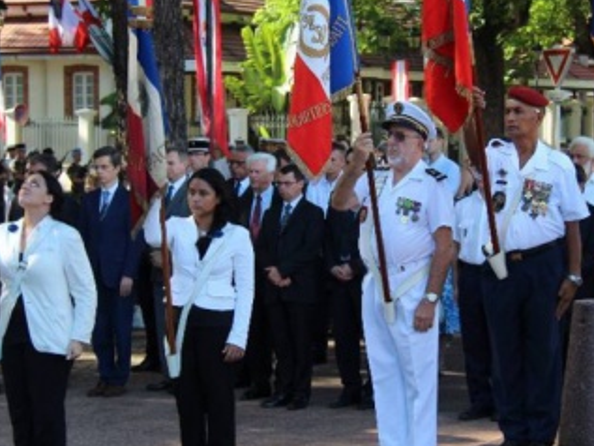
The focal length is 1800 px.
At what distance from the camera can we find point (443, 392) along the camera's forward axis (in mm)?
14894

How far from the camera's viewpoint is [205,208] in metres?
10.4

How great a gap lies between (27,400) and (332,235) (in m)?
4.59

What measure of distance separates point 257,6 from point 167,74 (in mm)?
43234

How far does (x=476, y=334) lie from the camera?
1337cm

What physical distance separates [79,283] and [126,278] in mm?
4682

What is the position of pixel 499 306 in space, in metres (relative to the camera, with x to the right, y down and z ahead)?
(1.13, 0.47, 10.02)

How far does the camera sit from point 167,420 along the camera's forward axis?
45.1 ft

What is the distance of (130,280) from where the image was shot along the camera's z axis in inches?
596

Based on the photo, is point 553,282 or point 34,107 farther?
point 34,107

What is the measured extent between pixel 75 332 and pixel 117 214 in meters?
5.11

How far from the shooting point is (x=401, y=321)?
10170 mm

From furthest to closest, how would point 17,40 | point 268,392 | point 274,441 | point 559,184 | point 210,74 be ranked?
point 17,40
point 210,74
point 268,392
point 274,441
point 559,184

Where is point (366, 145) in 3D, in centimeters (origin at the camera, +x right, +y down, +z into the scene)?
(39, -43, 1004)

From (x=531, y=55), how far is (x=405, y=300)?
38.1 metres

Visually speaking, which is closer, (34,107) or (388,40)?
(388,40)

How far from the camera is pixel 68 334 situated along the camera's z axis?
34.0 feet

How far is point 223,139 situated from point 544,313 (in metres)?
11.1

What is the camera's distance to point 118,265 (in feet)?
50.4

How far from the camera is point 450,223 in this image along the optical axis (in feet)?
33.6

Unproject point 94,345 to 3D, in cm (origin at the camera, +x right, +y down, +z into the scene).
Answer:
(-172, 105, 1547)

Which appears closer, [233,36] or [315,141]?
[315,141]

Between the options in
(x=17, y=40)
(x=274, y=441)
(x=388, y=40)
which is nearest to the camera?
(x=274, y=441)
